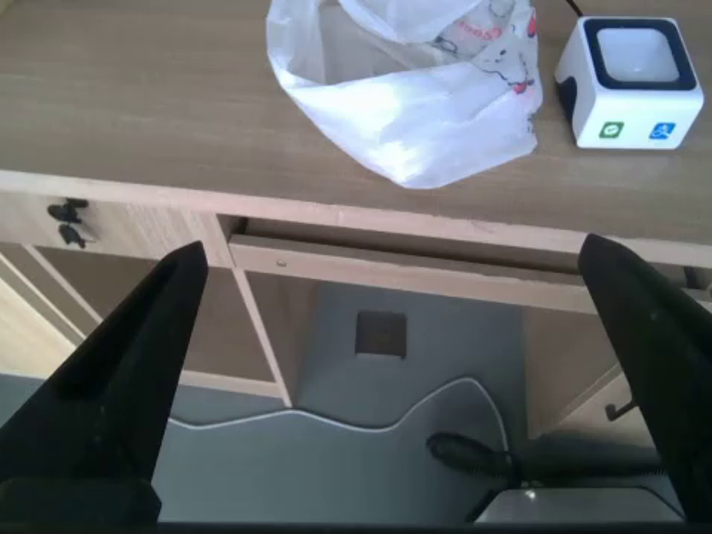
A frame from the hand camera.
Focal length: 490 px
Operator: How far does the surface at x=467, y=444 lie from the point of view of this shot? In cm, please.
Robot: 96.7 centimeters or so.
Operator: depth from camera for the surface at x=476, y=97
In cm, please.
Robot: Maybe 39.2 centimeters.
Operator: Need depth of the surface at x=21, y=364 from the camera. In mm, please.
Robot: Its depth is about 881 millimeters.
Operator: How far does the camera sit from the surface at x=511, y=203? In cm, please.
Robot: It's about 41.8 centimeters away.
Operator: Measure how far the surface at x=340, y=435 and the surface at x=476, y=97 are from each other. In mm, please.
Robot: About 766 millimeters.
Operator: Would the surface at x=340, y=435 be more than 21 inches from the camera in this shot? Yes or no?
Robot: yes
